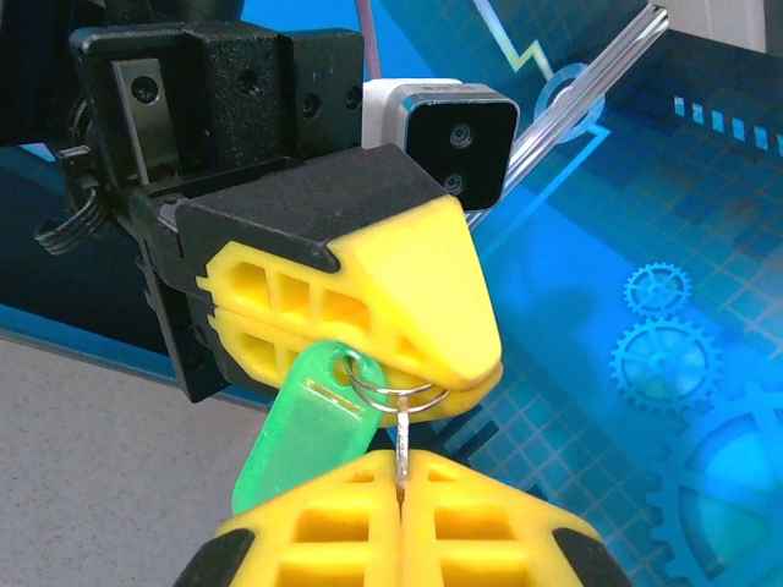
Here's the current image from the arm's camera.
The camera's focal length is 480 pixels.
Which way must you shift to be aligned with the green key located at (319, 427): left or right?
1. right 2. left
2. left
In this picture, how far from the camera is the green key located at (319, 427)?
1. 4.0 inches 2. 1.9 inches
1. 4.0 inches
